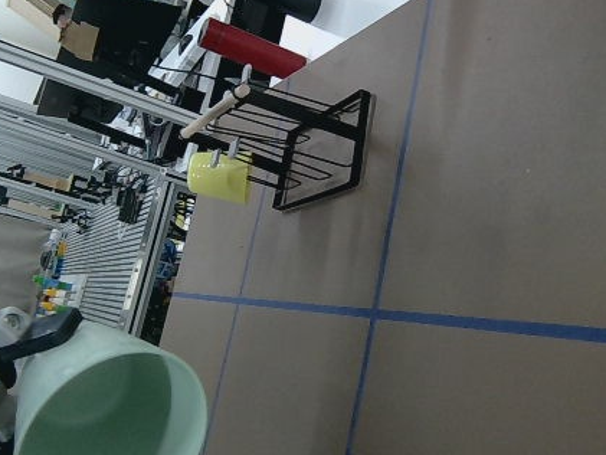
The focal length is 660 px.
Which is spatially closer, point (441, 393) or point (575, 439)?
point (575, 439)

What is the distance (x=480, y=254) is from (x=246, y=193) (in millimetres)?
415

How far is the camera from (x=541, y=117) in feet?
1.87

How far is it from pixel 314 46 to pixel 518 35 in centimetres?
78.8

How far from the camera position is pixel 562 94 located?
55.4cm

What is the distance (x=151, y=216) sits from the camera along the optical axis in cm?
200.7

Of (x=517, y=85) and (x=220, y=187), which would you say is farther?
(x=220, y=187)

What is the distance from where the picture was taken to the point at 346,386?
0.73m

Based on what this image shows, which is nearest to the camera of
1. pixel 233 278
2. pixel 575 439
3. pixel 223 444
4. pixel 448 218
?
pixel 575 439

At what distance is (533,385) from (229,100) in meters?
0.47

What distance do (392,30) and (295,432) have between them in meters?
0.51

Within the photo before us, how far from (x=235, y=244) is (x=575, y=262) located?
735 mm

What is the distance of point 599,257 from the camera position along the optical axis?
1.585 ft

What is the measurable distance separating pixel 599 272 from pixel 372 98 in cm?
44.0

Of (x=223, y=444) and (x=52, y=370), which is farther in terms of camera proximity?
(x=223, y=444)

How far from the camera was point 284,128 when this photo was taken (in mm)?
1097

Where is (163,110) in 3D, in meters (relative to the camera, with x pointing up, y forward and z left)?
(0.256, 1.425, 0.304)

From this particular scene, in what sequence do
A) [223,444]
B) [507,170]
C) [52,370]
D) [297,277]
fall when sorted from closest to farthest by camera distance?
1. [52,370]
2. [507,170]
3. [297,277]
4. [223,444]

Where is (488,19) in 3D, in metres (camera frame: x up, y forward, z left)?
(0.212, 0.672, -0.189)

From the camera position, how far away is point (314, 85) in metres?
1.03

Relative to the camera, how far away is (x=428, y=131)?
0.72 meters

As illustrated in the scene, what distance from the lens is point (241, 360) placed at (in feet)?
3.31

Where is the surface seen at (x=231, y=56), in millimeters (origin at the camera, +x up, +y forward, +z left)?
(347, 1327, 146)
